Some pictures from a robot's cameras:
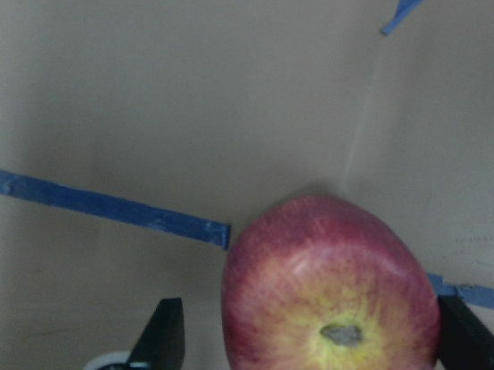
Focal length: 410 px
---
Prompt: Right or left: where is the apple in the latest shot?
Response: Right.

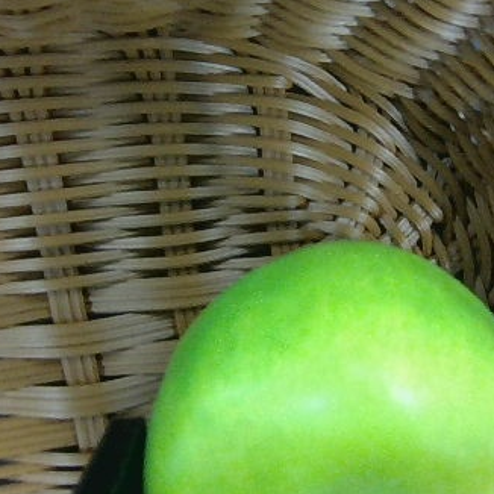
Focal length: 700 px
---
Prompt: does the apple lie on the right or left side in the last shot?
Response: Right.

